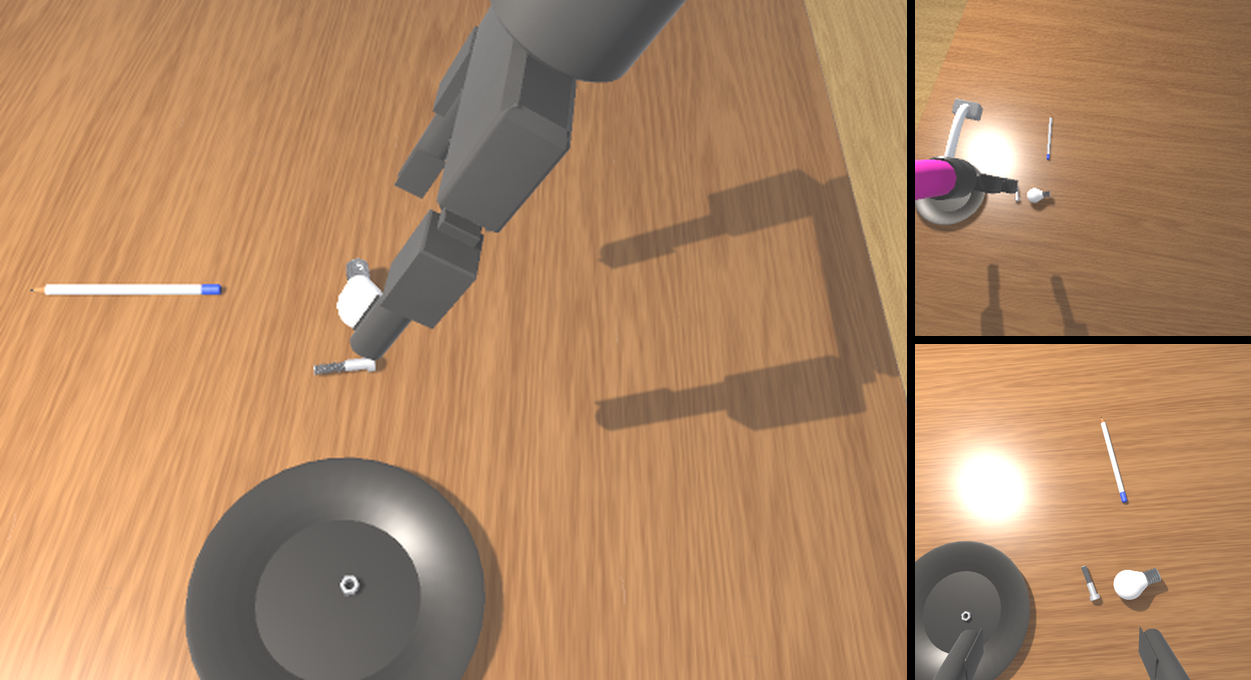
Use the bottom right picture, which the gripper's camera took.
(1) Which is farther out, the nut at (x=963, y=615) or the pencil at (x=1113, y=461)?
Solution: the pencil
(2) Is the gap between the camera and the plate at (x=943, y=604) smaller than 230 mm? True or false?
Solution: false
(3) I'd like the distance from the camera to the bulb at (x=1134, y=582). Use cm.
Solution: ~31.5 cm
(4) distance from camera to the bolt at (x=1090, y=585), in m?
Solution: ~0.335 m
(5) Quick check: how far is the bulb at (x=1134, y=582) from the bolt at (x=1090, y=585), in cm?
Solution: ~5.4 cm
